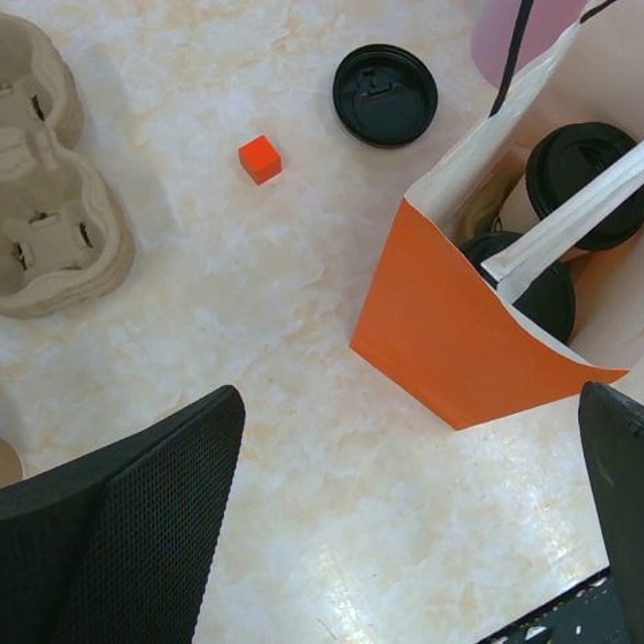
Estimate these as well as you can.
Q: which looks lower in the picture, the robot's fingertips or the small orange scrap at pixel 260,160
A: The robot's fingertips.
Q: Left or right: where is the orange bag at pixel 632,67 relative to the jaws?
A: Right.
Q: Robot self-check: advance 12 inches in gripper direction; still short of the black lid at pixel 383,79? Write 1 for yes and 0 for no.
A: 1
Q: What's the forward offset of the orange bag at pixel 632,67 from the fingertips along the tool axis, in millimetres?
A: 260 millimetres.
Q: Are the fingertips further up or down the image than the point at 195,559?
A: Up.
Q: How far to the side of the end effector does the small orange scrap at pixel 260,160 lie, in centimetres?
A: Left: 12.2 centimetres.
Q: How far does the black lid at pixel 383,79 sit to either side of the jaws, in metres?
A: Left: 0.026 metres.
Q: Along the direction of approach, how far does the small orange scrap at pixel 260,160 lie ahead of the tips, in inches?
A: 12.6 inches.
